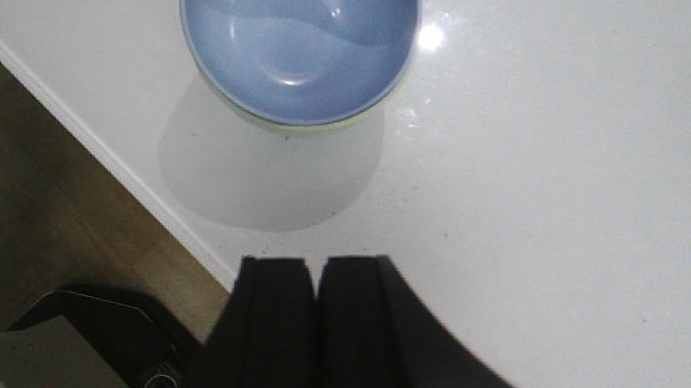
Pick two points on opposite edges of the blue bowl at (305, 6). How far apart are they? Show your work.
Actual span ≈ 13.5 cm
Edge pixels: (180, 6), (418, 6)
Span in the image = 418 − 180 = 238 px
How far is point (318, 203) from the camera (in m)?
0.367
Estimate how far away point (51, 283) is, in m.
1.031
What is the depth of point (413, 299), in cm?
9.6
